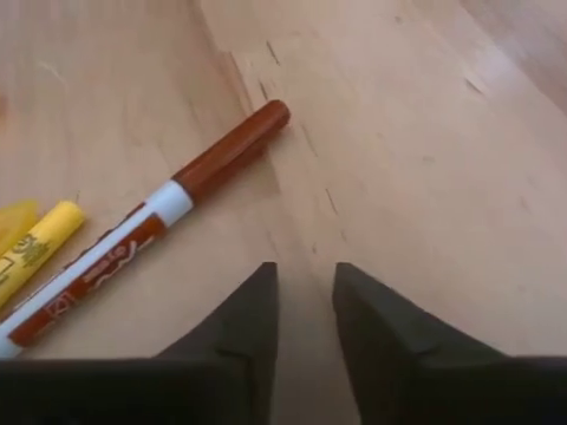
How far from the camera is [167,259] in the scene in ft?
0.32

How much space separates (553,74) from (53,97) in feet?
0.57

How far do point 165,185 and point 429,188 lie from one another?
0.243ft

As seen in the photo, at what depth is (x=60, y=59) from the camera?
13.3 cm

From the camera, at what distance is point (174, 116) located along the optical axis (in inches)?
4.75

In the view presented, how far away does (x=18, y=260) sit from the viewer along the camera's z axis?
0.10 meters

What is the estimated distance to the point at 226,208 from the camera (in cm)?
10.5

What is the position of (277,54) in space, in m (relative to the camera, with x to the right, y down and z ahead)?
(-0.002, -0.057, 0.138)

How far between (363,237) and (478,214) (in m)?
0.03

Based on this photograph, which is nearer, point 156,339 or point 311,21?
point 156,339

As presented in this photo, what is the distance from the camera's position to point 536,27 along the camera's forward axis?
150mm

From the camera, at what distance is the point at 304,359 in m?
0.09

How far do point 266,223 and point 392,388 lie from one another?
5.1cm

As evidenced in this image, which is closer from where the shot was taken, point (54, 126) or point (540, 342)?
point (540, 342)

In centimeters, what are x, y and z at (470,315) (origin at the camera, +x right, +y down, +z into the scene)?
(4.7, 2.6, 9.7)

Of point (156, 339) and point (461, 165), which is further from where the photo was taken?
point (461, 165)

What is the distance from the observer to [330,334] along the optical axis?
0.09 metres
